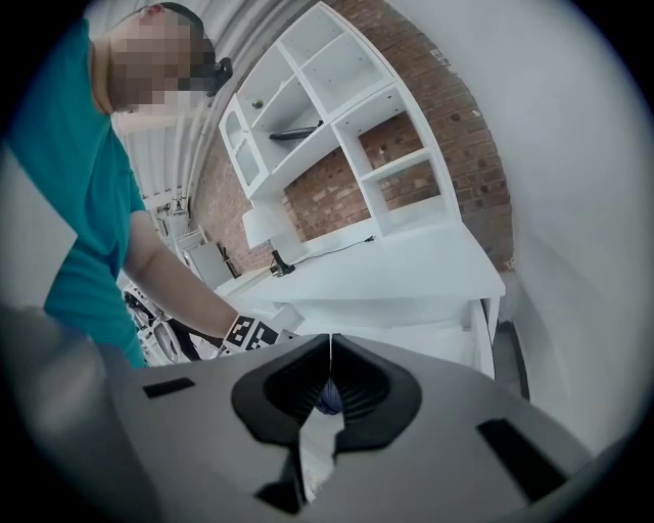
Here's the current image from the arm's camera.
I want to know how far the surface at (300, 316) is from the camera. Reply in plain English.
The surface at (300, 316) lies at roughly 52.2 cm from the camera.
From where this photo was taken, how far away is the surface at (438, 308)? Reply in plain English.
The camera is separated from the surface at (438, 308) by 23.9 cm.
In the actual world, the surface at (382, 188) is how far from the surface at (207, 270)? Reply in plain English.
Measured point to point, the surface at (382, 188) and the surface at (207, 270) are 288.7 cm apart.
